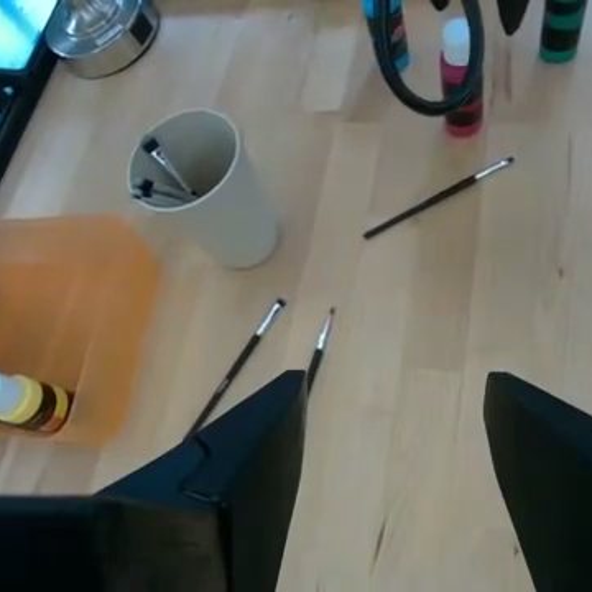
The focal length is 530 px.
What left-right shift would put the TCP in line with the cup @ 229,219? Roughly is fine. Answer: Roughly 10 centimetres left.
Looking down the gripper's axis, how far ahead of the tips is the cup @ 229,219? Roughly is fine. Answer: 29 centimetres.
